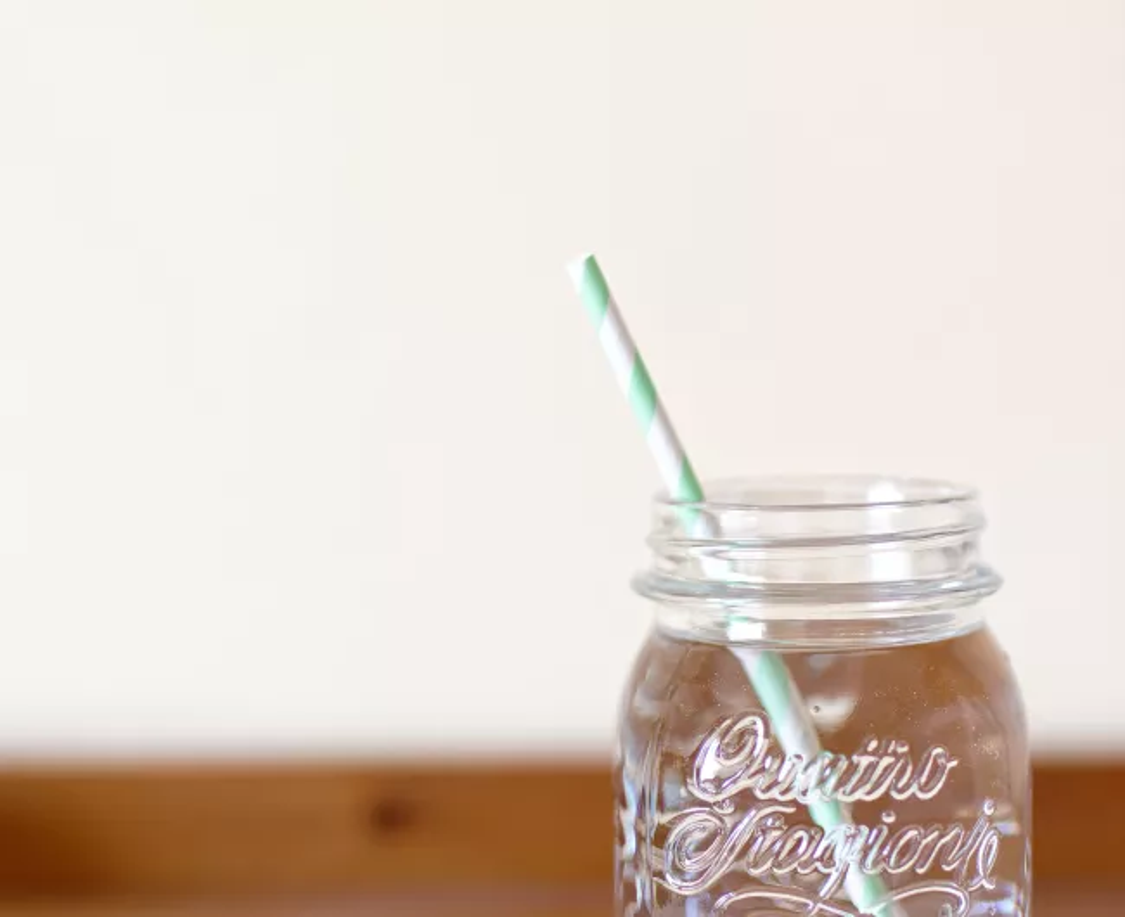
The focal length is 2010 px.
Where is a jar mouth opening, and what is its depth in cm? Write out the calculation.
Pixel: (824, 492)
Edge pixels: (655, 499), (973, 492)
Span in pixels = sqrt((973 - 655)^2 + (499 - 492)^2) = 318 px
Real span: about 6.8 cm
Distance from the camera = focal length * real span / span in pixels = 2010 * 6.8 / 318 = 43.0 cm
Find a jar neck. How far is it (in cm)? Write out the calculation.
Pixel: (819, 561)
Edge pixels: (636, 578), (982, 561)
Span in pixels = sqrt((982 - 636)^2 + (578 - 561)^2) = 346 px
Real span: about 6.7 cm
Distance from the camera = focal length * real span / span in pixels = 2010 * 6.7 / 346 = 38.9 cm
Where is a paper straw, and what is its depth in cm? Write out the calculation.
Pixel: (689, 493)
Edge pixels: (580, 260), (876, 909)
Span in pixels = sqrt((876 - 580)^2 + (909 - 260)^2) = 713 px
Real span: about 13.8 cm
Distance from the camera = focal length * real span / span in pixels = 2010 * 13.8 / 713 = 38.9 cm
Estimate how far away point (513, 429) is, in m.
0.51
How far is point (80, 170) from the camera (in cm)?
50.9
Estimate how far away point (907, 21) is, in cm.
49.3
